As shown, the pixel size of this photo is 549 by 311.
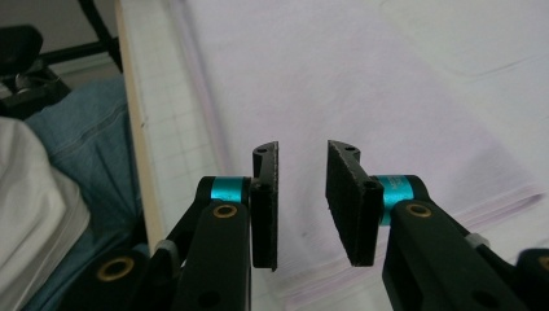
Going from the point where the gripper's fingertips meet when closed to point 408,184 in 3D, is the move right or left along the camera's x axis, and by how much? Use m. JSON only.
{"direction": "right", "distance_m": 0.030}

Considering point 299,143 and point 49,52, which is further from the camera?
point 49,52

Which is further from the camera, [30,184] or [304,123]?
[30,184]

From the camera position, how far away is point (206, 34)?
0.985 feet

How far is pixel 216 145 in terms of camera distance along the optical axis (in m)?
0.219

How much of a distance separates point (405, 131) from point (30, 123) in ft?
1.453

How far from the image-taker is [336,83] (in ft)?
0.829

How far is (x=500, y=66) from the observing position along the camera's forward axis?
0.258 meters

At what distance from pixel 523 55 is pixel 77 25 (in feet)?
5.481

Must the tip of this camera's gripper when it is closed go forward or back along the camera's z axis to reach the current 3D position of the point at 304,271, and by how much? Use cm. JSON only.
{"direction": "forward", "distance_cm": 5.5}

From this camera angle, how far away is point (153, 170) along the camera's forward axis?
8.21 inches

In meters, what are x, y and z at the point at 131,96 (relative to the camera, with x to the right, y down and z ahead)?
(-0.127, -0.052, 0.250)

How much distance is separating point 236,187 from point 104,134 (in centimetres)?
34.4

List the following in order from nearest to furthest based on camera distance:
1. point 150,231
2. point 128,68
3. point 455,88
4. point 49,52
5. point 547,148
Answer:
point 150,231, point 547,148, point 455,88, point 128,68, point 49,52

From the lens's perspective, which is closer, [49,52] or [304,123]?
[304,123]

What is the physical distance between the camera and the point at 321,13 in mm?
314

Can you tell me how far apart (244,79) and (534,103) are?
9.75 inches

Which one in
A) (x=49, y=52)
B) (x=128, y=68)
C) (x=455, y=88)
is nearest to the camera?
(x=455, y=88)

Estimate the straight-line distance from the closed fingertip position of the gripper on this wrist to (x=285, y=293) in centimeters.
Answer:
8.7

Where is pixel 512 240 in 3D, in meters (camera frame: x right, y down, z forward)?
(0.148, 0.053, 0.174)

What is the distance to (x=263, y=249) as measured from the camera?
0.080 metres

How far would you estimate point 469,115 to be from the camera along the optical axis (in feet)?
0.748

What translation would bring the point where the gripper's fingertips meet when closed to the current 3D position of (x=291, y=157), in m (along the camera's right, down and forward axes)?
(0.005, -0.005, 0.099)

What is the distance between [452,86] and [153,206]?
26.5cm

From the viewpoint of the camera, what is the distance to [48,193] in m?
0.274

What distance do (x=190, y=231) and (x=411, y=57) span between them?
27.5 centimetres

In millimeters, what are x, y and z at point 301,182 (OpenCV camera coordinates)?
(19, 19, 200)
